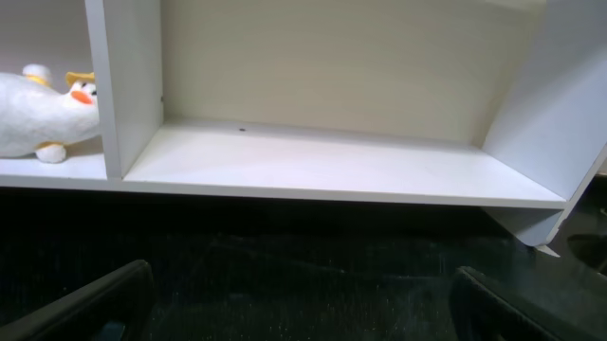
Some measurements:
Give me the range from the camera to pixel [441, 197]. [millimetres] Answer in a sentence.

Seen from the camera, pixel [441, 197] lies at a depth of 353 millimetres.

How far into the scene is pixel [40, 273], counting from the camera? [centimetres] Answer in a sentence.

The camera is separated from pixel [40, 273] by 29.4 centimetres.

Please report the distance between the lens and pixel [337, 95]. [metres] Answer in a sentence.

Pixel [337, 95] has a depth from the camera of 0.481 metres.

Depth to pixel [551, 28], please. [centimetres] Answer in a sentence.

The z-distance from the camera to pixel [551, 28] is 43.7 centimetres.

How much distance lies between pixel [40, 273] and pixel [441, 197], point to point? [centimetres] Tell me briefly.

Straight-line distance, pixel [40, 273] to pixel [441, 197]: 41.9 centimetres.

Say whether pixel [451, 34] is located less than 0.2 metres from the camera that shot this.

No.

